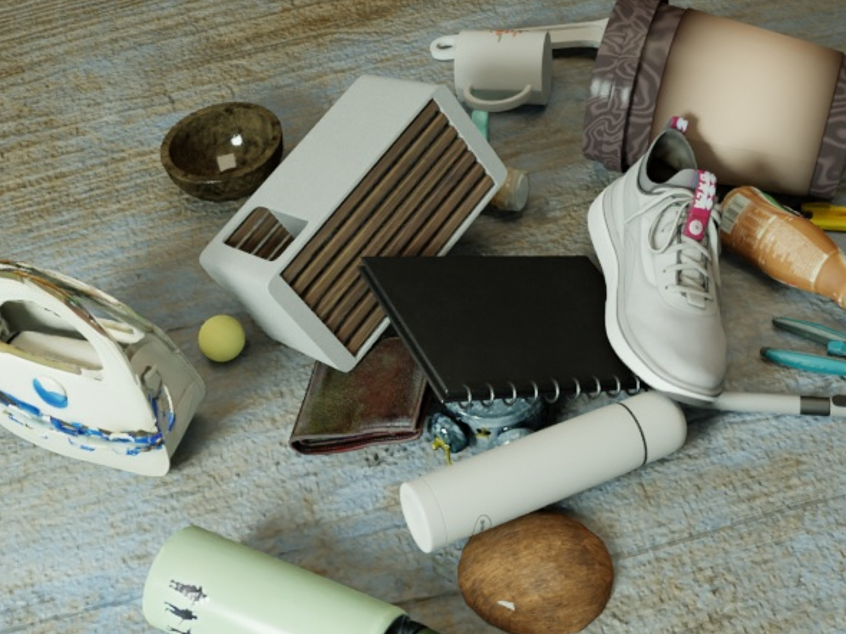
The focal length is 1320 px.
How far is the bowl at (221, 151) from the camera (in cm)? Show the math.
Opposite edges: (160, 150), (282, 150)
True size parallel to the image plane ≈ 12.1 cm
Size in pixels = 282 − 160 = 122 px
Depth = focal length × true size ÷ size in pixels = 1320 × 12.1 ÷ 122 = 130.9 cm
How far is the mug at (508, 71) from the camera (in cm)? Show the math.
Opposite edges: (453, 71), (551, 71)
True size parallel to the image plane ≈ 10.0 cm
Size in pixels = 551 − 453 = 98 px
Depth = focal length × true size ÷ size in pixels = 1320 × 10.0 ÷ 98 = 134.7 cm
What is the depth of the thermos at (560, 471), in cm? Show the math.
Opposite edges: (405, 521), (682, 410)
True size parallel to the image plane ≈ 22.3 cm
Size in pixels = √((682 − 405)² + (521 − 410)²) = 298 px
Depth = focal length × true size ÷ size in pixels = 1320 × 22.3 ÷ 298 = 98.8 cm
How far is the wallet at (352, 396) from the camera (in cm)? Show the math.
Opposite edges: (303, 396), (428, 396)
True size parallel to the image plane ≈ 10.2 cm
Size in pixels = 428 − 303 = 125 px
Depth = focal length × true size ÷ size in pixels = 1320 × 10.2 ÷ 125 = 107.7 cm
